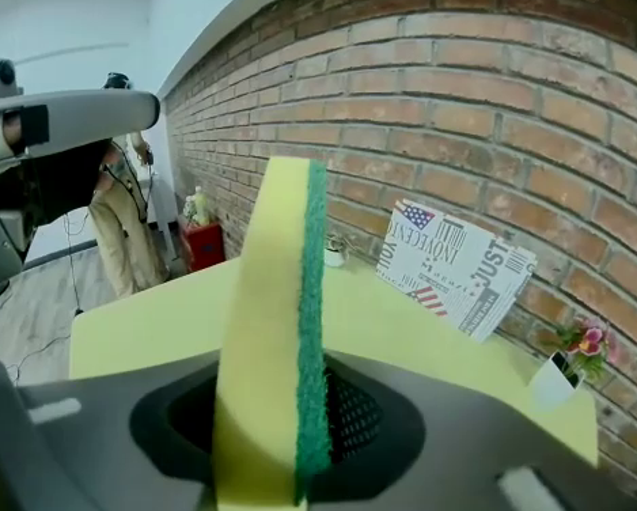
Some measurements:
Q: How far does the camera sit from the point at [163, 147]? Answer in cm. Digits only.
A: 164.8
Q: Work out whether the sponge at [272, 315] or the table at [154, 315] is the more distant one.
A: table
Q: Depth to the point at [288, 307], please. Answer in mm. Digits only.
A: 82
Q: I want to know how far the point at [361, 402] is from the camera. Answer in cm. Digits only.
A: 6.9
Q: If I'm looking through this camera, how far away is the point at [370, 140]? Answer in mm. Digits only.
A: 402
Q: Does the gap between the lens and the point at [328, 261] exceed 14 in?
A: yes
